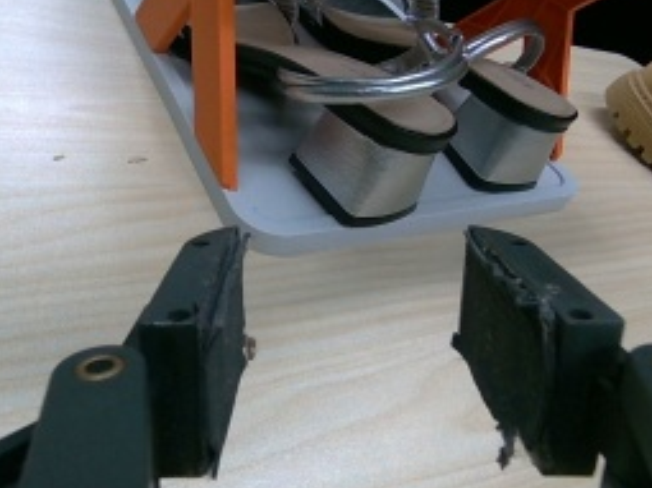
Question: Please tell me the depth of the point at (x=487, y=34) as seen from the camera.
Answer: 27.3cm.

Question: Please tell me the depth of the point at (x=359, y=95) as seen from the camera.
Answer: 19.4cm.

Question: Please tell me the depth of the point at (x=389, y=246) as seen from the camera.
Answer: 26.9cm.

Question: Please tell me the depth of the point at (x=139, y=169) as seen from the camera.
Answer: 24.4cm.

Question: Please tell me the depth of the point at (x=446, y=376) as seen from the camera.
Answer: 22.6cm.

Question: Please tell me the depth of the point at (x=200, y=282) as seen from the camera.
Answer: 8.2cm.

